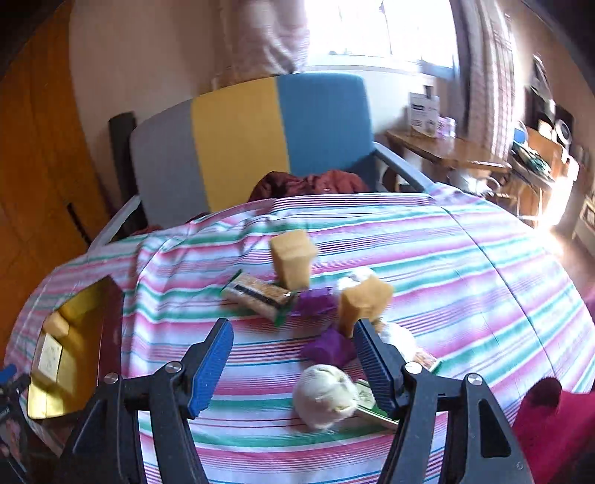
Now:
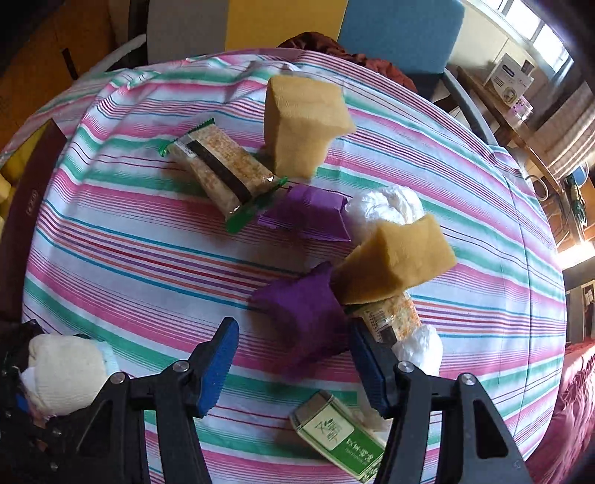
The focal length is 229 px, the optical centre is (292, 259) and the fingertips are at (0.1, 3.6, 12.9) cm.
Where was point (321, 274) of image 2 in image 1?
[330, 329]
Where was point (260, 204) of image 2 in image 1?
[287, 308]
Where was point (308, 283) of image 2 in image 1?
[325, 333]
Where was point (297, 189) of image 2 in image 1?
[303, 294]
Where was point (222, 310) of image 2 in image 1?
[286, 366]
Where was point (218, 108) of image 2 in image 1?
[239, 261]
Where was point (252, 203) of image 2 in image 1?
[283, 309]
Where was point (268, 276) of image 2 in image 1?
[305, 342]
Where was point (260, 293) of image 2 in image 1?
[303, 350]
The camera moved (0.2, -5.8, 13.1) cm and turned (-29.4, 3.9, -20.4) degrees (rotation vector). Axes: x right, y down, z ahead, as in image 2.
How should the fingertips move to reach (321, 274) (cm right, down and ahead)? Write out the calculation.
Match in image 1: (330, 329)
Lens distortion: too large to triangulate
Depth by eye ≈ 14.5 cm
Right of the camera = (x − centre x) × depth / focal length = (321 − 292) × 14.5 / 229 = 1.8 cm
Down from the camera = (y − centre y) × depth / focal length = (274 − 259) × 14.5 / 229 = 0.9 cm
Offset = (right, down, depth) − fingertips = (1.8, 0.9, 14.5) − (0.1, 3.6, 12.9) = (1.7, -2.7, 1.6) cm
If I closed now, would that point be between the fingertips? no
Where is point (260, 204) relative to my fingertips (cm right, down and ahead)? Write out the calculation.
Match in image 1: (287, 308)
Lens distortion: too large to triangulate
Depth by eye ≈ 16.1 cm
Right of the camera = (x − centre x) × depth / focal length = (260 − 292) × 16.1 / 229 = -2.2 cm
Down from the camera = (y − centre y) × depth / focal length = (204 − 259) × 16.1 / 229 = -3.9 cm
Offset = (right, down, depth) − fingertips = (-2.2, -3.9, 16.1) − (0.1, 3.6, 12.9) = (-2.3, -7.5, 3.2) cm
If I closed now, would that point be between the fingertips? no
